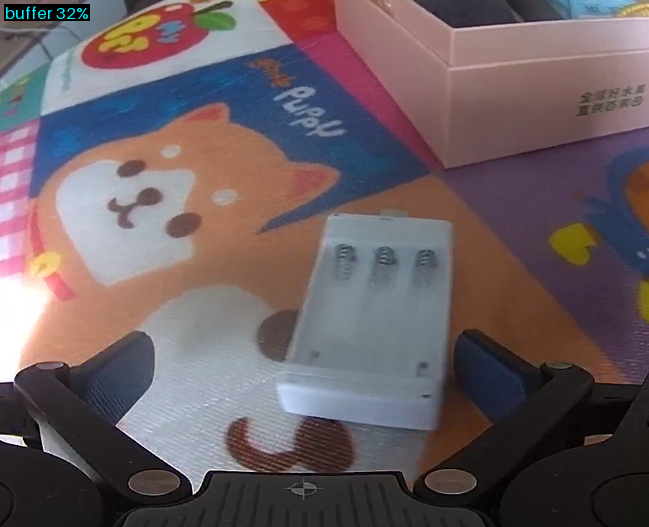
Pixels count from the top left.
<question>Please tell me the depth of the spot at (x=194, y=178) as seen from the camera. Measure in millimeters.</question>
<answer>244</answer>
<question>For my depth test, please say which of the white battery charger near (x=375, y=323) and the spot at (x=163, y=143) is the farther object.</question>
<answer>spot at (x=163, y=143)</answer>
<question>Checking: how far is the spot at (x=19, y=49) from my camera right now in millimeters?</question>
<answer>1304</answer>
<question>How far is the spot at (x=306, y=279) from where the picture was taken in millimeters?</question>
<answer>192</answer>
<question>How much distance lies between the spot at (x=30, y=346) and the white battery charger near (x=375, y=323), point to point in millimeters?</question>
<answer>137</answer>
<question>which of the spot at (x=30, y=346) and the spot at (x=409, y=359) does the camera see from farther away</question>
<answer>spot at (x=30, y=346)</answer>
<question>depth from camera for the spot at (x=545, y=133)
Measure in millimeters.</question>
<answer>223</answer>
